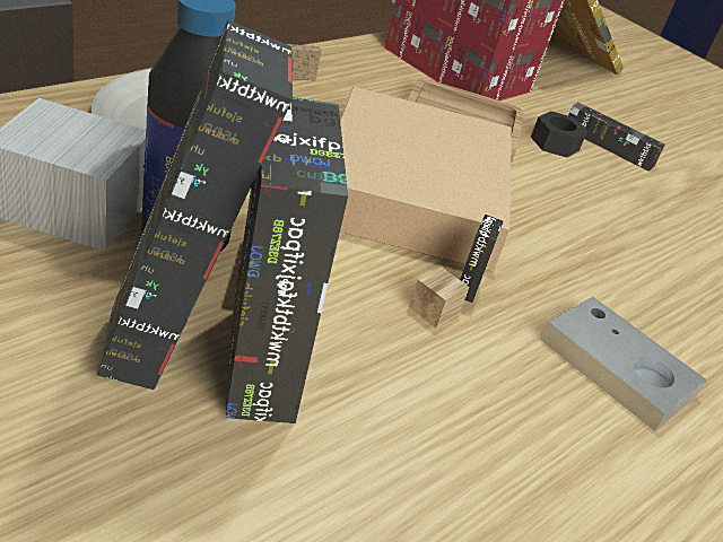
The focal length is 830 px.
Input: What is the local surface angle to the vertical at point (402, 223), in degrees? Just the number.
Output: 0
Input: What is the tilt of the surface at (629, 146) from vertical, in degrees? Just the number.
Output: 0
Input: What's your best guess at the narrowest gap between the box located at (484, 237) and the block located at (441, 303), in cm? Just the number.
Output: 1.1
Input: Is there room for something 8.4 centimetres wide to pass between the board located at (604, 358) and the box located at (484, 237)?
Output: No.
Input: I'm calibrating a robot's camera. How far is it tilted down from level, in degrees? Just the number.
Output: 38
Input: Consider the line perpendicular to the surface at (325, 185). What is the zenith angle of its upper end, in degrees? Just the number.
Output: 0
